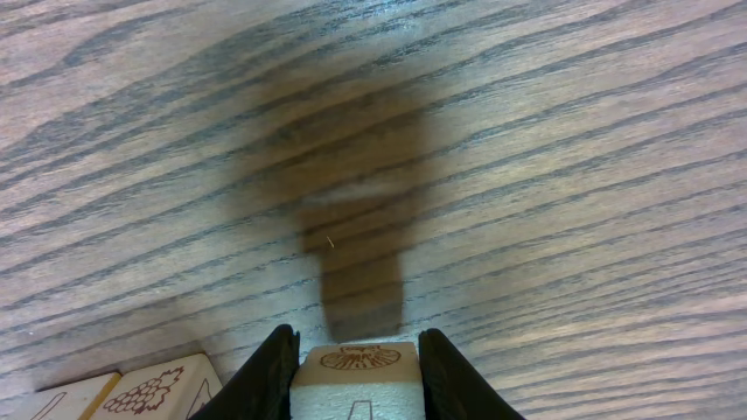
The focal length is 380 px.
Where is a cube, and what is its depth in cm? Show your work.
Location: (356, 379)
Edges: (293, 381), (420, 381)
Apparent size = 420 - 293 = 127 px
True size ≈ 2.7 cm
Depth = focal length × true size / apparent size = 380 × 2.7 / 127 = 8.1 cm
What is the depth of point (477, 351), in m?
0.130
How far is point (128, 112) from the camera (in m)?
0.100
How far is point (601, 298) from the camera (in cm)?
12.6
